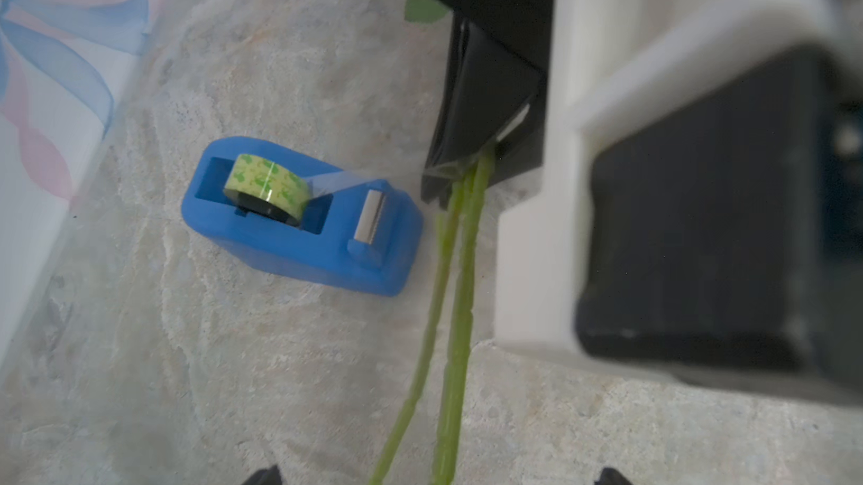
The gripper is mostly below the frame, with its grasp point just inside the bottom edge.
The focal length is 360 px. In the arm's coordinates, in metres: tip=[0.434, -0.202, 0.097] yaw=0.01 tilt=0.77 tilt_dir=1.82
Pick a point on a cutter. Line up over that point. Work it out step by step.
Cutter: at (372, 216)
Spot straight below the gripper: (477, 438)
Error right in the image ≈ -0.040 m
Error up in the image ≈ 0.094 m
Image right, in the arm's axes = (cos(yaw), sin(yaw)) = (cos(0.01), sin(0.01)) = (1.000, 0.010)
Image up, in the arm's axes = (-sin(yaw), cos(yaw)) = (-0.010, 1.000)
Move = error right × image right + error up × image up = -0.040 × (1.000, 0.010) + 0.094 × (-0.010, 1.000) = (-0.041, 0.094) m
New position = tip + move = (0.434, -0.202) + (-0.041, 0.094) = (0.393, -0.108) m
Distance to move = √((-0.041)² + 0.094²) = 0.103 m
Lined up before the move (within 0.02 m)? 0.103 ≥ 0.02, so no
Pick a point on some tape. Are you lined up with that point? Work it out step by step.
Tape: at (267, 185)
Spot straight below the gripper: (477, 438)
Error right in the image ≈ -0.088 m
Error up in the image ≈ 0.109 m
Image right, in the arm's axes = (cos(yaw), sin(yaw)) = (cos(0.01), sin(0.01)) = (1.000, 0.010)
Image up, in the arm's axes = (-sin(yaw), cos(yaw)) = (-0.010, 1.000)
Move = error right × image right + error up × image up = -0.088 × (1.000, 0.010) + 0.109 × (-0.010, 1.000) = (-0.089, 0.108) m
New position = tip + move = (0.434, -0.202) + (-0.089, 0.108) = (0.345, -0.094) m
Distance to move = √((-0.089)² + 0.108²) = 0.140 m
Lined up (within 0.02 m)? 0.140 ≥ 0.02, so no
